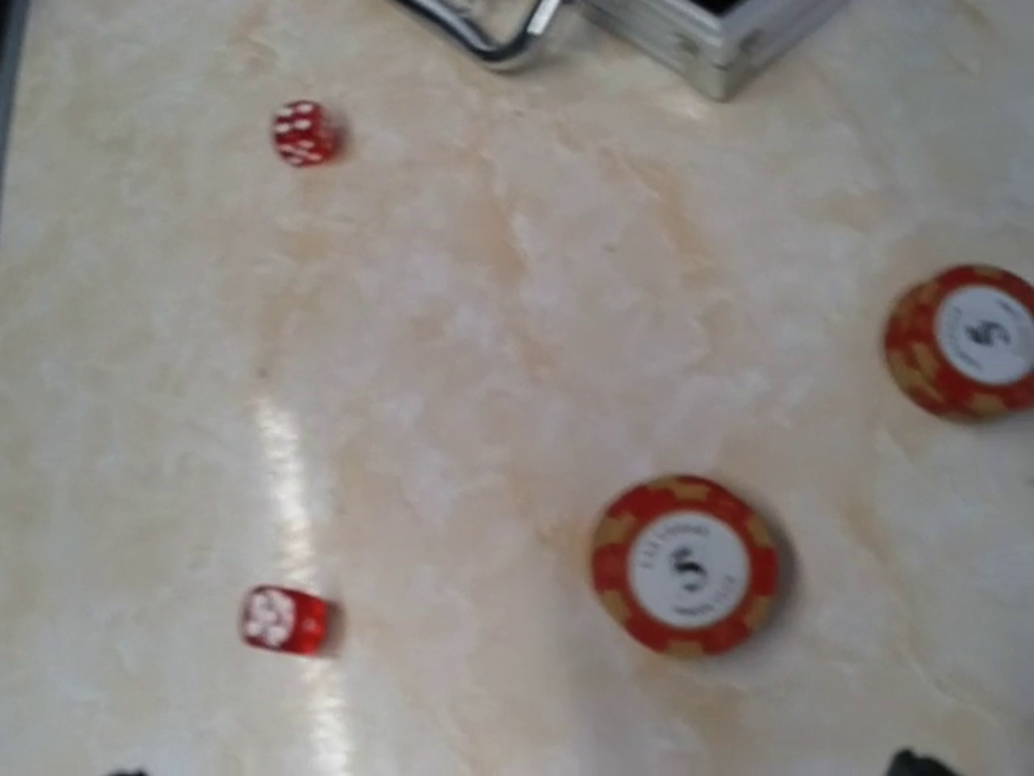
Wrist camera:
Operator: In terms of depth, which comes first from the camera: the tiny red die at (307,136) or the red-and-white poker chip at (684,556)?
Robot: the red-and-white poker chip
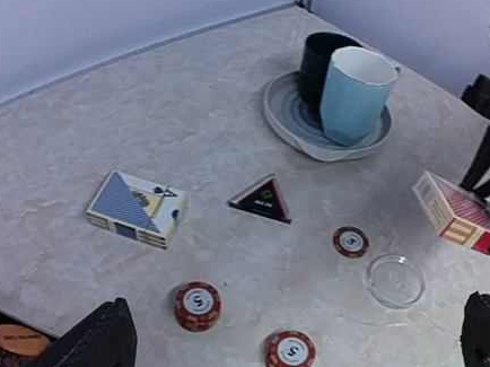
Operator: In terms of depth, which comes first from the camera: the black triangular marker at (261,200) or the round grey saucer?
Robot: the black triangular marker
